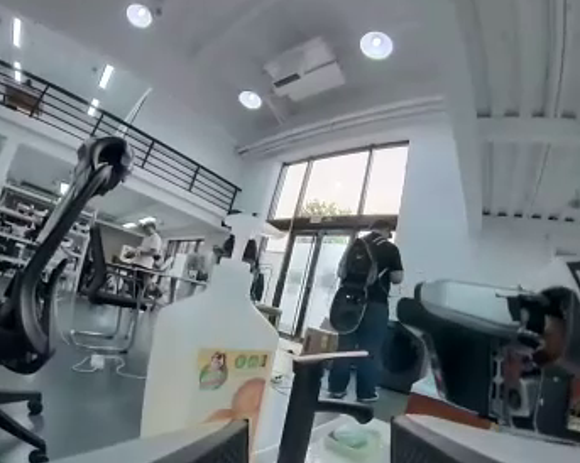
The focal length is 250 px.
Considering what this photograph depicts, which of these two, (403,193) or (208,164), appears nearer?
(403,193)

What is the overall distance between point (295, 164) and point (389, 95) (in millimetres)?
2863

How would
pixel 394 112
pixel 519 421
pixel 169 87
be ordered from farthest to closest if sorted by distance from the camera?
pixel 169 87
pixel 394 112
pixel 519 421

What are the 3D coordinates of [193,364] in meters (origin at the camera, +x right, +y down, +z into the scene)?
(-0.071, 0.091, 0.161)

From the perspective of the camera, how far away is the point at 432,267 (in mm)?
3463

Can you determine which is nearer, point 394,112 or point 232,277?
point 232,277

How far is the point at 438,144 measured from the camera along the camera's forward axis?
4.174 m

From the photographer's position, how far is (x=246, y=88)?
6.136 meters

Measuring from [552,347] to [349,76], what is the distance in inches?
238.67

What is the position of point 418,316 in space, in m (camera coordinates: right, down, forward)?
(0.114, 0.073, 0.199)

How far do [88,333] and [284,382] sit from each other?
78.26 inches

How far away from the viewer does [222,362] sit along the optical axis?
0.175 m

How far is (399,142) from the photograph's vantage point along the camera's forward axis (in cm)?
499.1

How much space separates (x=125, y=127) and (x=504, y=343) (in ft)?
23.115

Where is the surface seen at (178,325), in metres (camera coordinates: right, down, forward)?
(-0.084, 0.066, 0.173)

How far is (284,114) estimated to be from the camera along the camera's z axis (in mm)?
6433

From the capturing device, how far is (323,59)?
472.1 centimetres

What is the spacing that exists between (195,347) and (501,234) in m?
4.164

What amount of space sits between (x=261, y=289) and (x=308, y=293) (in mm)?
1226

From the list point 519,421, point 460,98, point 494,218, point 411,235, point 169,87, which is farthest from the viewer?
point 169,87

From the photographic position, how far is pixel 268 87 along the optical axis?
601.2cm

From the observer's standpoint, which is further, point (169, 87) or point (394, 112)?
point (169, 87)

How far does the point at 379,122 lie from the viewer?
5.202 metres
